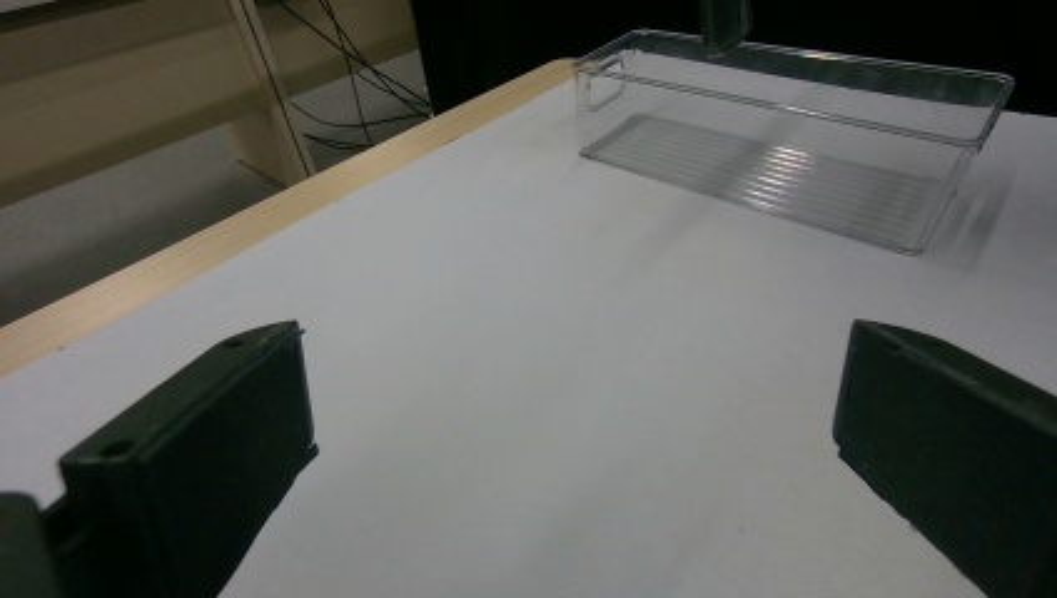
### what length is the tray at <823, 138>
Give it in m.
0.255 m

